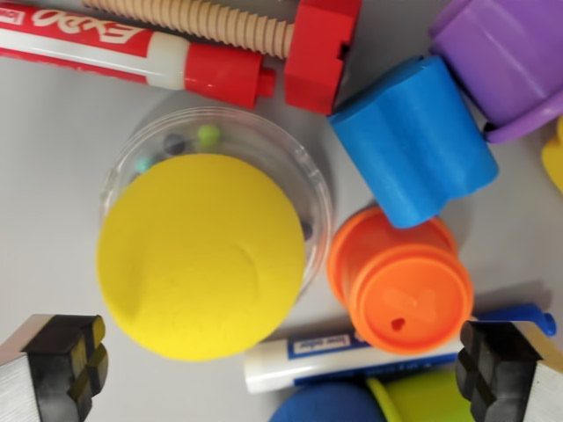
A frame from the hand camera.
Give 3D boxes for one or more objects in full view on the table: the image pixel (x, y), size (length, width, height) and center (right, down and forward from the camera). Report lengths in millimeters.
- blue plastic block: [412, 135], [42, 35, 34], [41, -24, 148] mm

